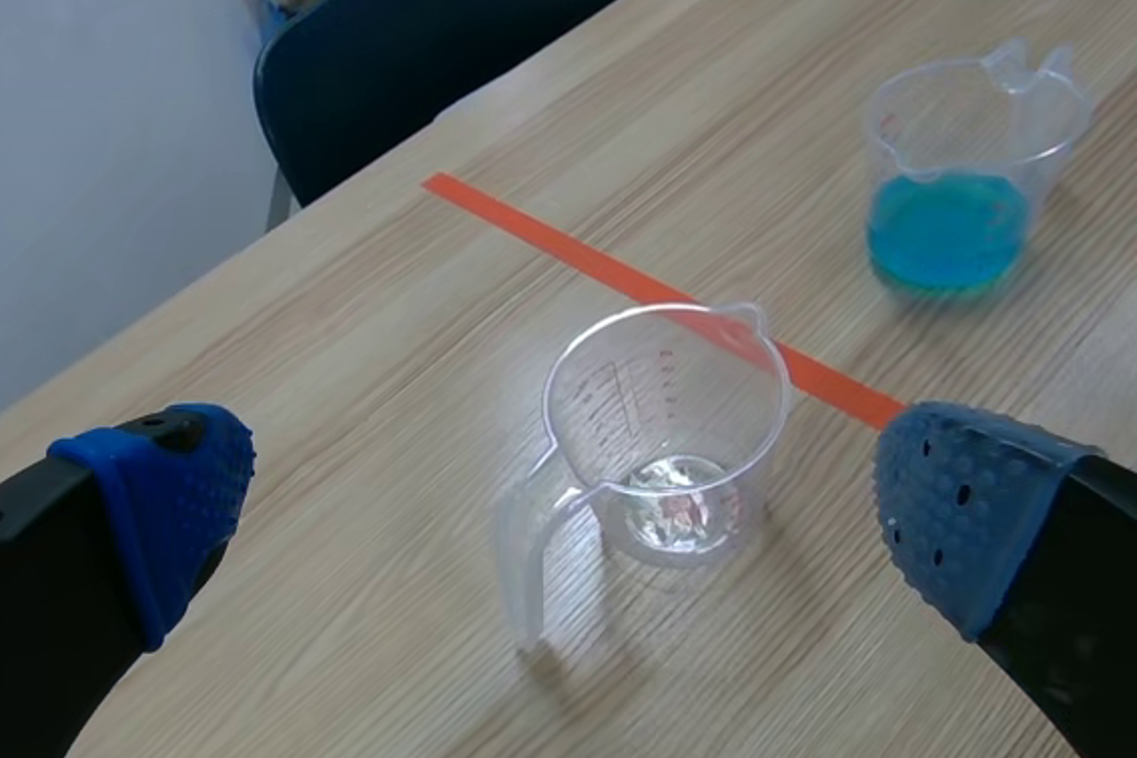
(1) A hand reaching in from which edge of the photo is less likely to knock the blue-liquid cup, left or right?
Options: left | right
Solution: left
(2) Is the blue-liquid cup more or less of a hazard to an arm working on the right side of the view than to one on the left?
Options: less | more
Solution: more
